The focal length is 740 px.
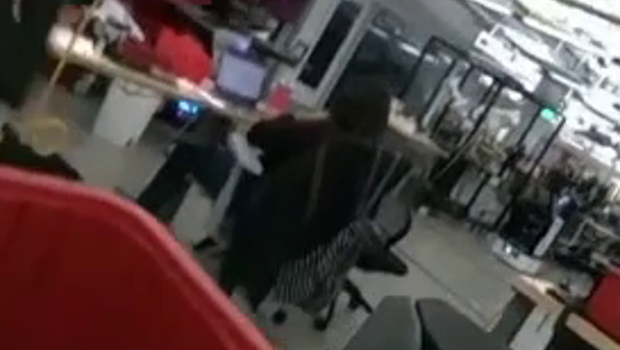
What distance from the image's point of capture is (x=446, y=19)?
17.454 feet

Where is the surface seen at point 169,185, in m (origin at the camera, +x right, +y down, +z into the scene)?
(-0.591, 0.046, 3.139)

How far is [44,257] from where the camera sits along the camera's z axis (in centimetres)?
49.6

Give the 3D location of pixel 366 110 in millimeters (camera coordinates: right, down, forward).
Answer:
(210, -233, 2677)

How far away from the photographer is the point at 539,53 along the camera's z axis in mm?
5148

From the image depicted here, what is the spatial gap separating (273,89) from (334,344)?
46.61 inches

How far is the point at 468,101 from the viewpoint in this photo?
17.367 feet

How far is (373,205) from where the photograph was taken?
2.809m

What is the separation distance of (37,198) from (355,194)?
223.1 centimetres

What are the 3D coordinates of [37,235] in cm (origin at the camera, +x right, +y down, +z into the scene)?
(-17.8, 4.0, 48.8)

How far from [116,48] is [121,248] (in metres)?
2.285

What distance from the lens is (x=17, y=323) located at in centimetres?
50.6

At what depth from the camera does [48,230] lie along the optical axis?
49.1cm

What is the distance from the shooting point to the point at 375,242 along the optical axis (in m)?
2.987

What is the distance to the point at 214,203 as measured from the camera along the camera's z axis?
300.8 centimetres
